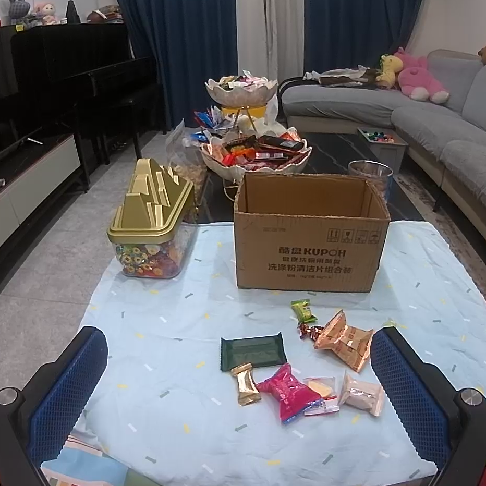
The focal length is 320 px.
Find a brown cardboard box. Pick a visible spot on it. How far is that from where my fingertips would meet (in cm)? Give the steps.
Where the fingertips would meet: at (238, 321), depth ≈ 13.1 cm
Brown cardboard box: at (304, 233), depth ≈ 45.7 cm
Ahead = object depth - fingertip depth = 45.7 - 13.1 = 32.6 cm
Right of the fingertips ≈ 9.5 cm
Down from the fingertips ≈ -4.2 cm
Total distance = sqrt(ahead^2 + right^2 + down^2) = sqrt(32.6^2 + 9.5^2 + (-4.2)^2) = 34.2 cm
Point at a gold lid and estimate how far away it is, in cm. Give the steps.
Pixel: (157, 195)
Edges: (124, 197), (179, 220)
Size in pixels = sqrt((179 - 124)^2 + (220 - 197)^2) = 60 px
Real size ≈ 10.2 cm
Depth = focal length * real size / size in pixels = 320 * 10.2 / 60 = 54.4 cm
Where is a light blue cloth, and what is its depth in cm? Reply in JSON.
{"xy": [162, 409], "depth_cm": 36.2}
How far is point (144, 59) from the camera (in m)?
2.290
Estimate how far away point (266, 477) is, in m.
0.284
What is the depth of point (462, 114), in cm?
172.9
